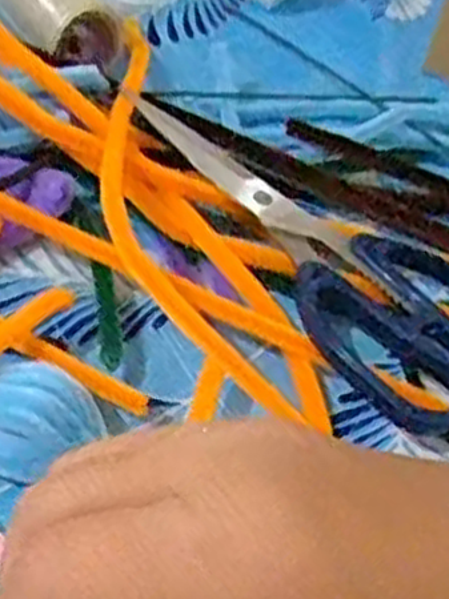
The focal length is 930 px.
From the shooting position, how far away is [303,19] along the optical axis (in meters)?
0.478

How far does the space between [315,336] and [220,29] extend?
213 millimetres

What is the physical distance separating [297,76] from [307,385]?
0.182 meters

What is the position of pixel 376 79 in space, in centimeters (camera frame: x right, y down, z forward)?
(6.6, -9.5, 43.4)

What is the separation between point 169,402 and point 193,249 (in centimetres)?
6.5

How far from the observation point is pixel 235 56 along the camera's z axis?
44.2 cm

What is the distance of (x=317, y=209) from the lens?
35.3 centimetres

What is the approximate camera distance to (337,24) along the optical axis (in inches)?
18.83

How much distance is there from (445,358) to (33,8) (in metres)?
0.242

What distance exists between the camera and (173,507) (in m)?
0.144

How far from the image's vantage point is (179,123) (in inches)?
14.53

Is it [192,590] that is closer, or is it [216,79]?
[192,590]

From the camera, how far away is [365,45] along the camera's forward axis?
0.462m

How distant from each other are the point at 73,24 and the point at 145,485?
291mm

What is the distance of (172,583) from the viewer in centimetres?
13.5

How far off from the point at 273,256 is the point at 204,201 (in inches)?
1.32

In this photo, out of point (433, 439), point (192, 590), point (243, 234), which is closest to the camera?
point (192, 590)

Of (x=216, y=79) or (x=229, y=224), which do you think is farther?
(x=216, y=79)

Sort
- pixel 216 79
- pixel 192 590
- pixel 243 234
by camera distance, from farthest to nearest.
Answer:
pixel 216 79 > pixel 243 234 > pixel 192 590

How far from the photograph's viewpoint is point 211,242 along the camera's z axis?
33.3 cm

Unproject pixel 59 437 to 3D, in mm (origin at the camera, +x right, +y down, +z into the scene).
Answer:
(-47, 39, 256)

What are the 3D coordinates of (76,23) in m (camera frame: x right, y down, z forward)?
(-0.062, -0.113, 0.400)
